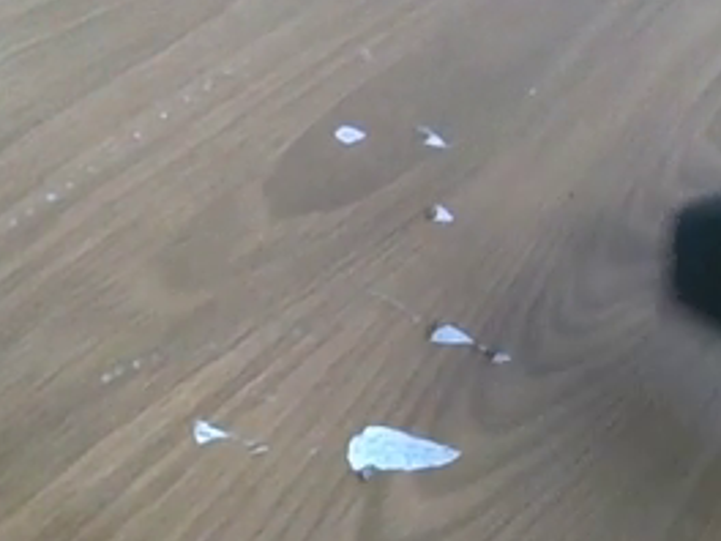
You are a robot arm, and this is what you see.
Input: Report the depth value at the surface at (146, 23). [metres]
Output: 0.279
Input: Between the surface at (274, 184) and the surface at (25, 416), which is further from where the shot was taken?
Output: surface at (274, 184)
Input: How far from the camera would you say the surface at (588, 463) is? [metres]
Output: 0.221
